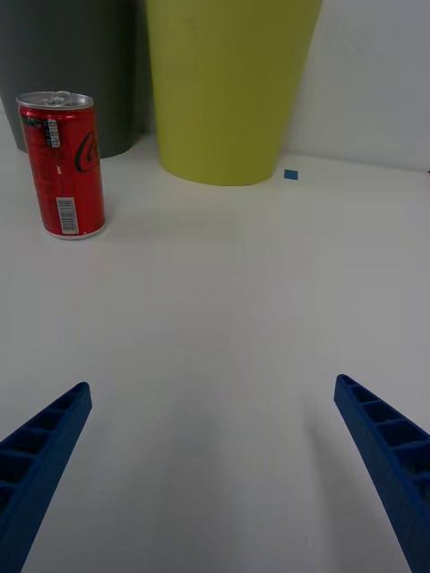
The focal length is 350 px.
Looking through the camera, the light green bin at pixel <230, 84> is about 35.2 centimeters away.
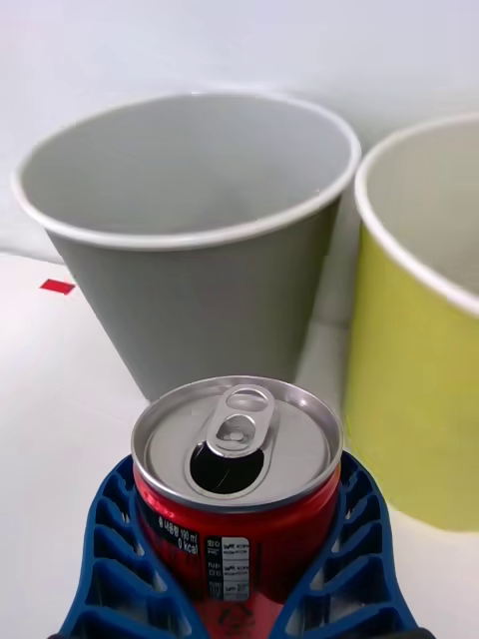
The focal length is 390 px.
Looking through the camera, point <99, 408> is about 38.0 centimeters away.
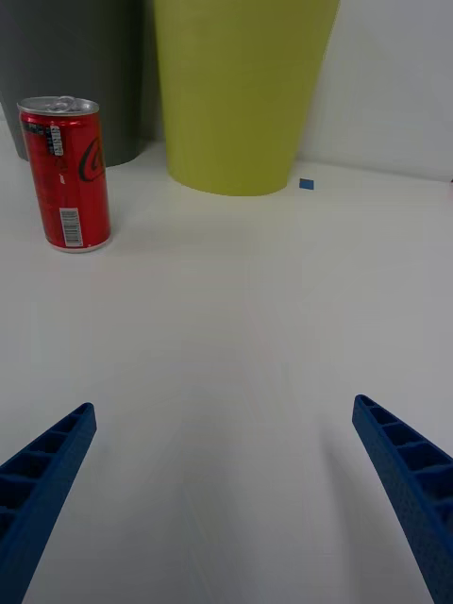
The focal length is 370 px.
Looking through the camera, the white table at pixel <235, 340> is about 23.9 centimeters away.
